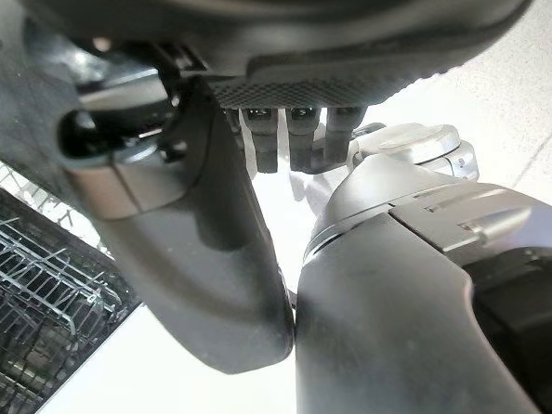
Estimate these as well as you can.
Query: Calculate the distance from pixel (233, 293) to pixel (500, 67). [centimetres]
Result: around 81 centimetres
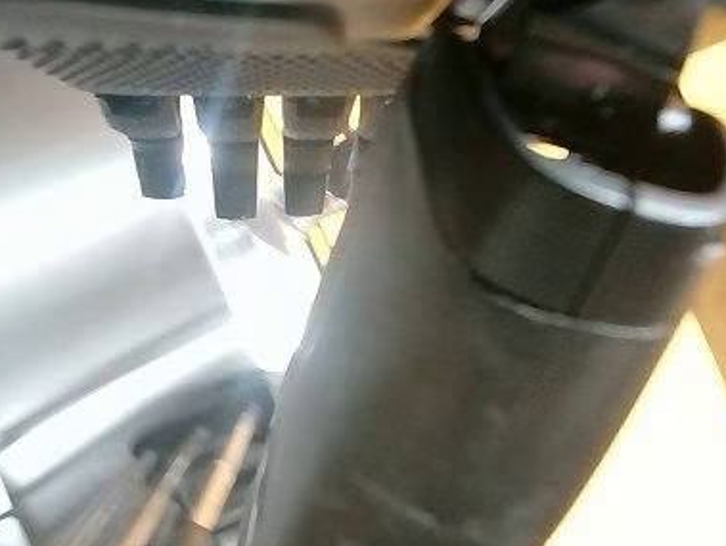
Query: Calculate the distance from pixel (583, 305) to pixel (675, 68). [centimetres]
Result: around 2 centimetres
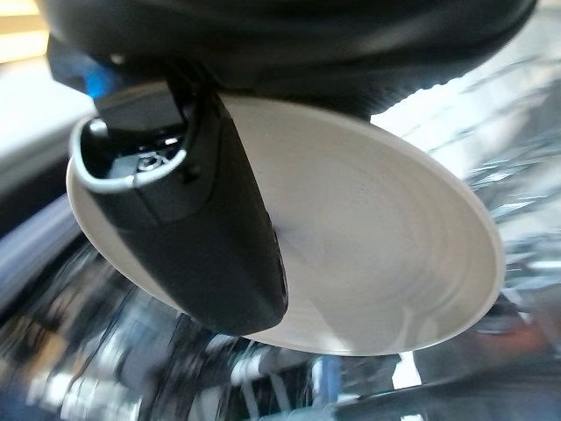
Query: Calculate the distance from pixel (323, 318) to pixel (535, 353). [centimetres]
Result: around 15 centimetres
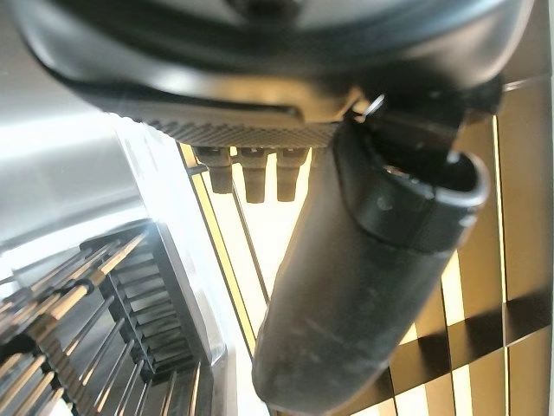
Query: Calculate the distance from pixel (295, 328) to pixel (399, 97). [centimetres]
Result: around 6 centimetres
